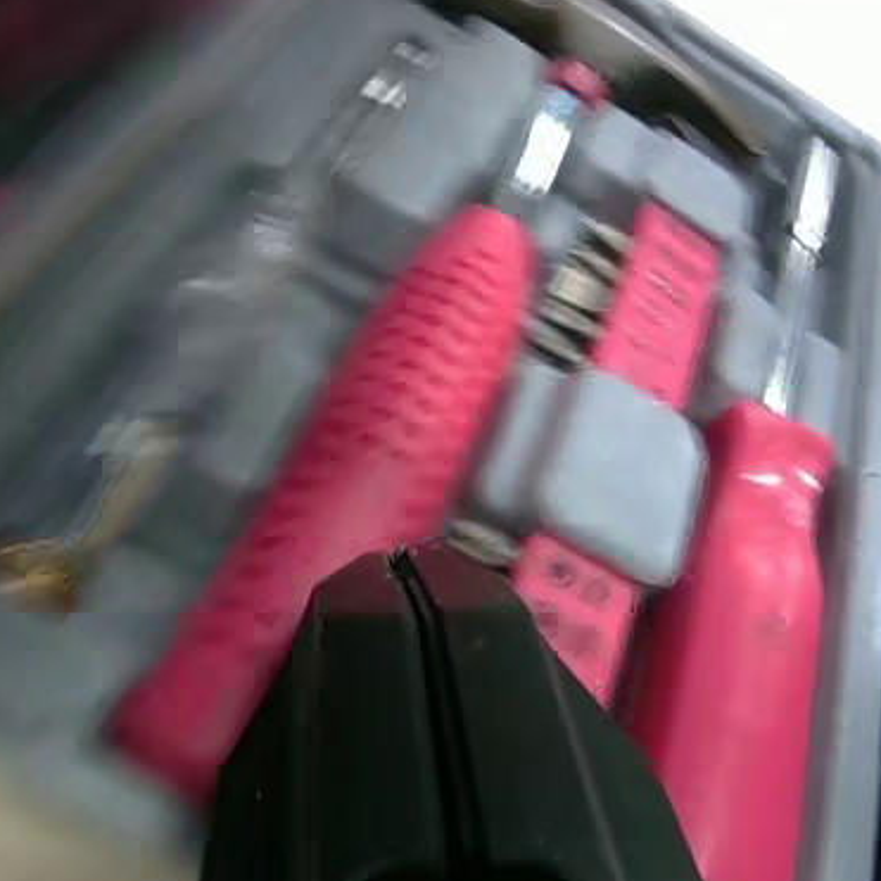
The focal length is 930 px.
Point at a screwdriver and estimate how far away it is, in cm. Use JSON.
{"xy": [374, 468], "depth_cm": 11.5}
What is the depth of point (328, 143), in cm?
14.4
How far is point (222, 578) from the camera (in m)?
0.106
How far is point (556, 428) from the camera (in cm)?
12.8
